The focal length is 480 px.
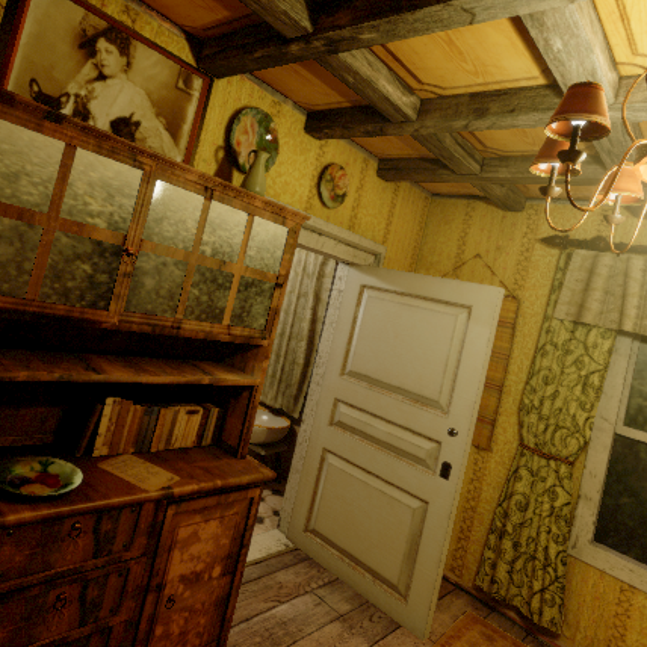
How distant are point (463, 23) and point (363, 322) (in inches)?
88.1

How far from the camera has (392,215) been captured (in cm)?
385

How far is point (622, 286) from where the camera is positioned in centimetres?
324

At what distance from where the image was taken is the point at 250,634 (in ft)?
9.05

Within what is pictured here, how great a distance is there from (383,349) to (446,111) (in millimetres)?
1645

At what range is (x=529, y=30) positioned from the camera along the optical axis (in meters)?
1.53

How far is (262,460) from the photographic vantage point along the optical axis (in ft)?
15.0

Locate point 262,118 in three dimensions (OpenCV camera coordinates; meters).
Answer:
(-0.35, -1.16, 2.58)

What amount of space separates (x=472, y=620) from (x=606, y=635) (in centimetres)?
75

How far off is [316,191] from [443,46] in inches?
53.3

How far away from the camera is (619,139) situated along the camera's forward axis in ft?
7.26

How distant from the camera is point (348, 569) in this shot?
3.44 meters

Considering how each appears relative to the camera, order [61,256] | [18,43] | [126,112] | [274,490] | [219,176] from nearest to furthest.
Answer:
1. [61,256]
2. [18,43]
3. [126,112]
4. [219,176]
5. [274,490]

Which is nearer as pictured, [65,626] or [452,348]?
[65,626]

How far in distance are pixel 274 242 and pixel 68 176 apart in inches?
40.5

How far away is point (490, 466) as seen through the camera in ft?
12.5

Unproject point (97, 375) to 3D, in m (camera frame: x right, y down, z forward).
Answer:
(-0.84, 0.19, 1.75)

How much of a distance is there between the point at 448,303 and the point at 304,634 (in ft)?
6.77

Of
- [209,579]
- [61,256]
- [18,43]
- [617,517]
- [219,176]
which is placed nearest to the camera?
[61,256]

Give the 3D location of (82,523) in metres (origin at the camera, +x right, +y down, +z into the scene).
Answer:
(-0.85, 0.69, 1.71)

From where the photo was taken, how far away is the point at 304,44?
1.83 meters

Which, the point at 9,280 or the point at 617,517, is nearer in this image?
the point at 9,280

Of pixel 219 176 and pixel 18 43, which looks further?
pixel 219 176
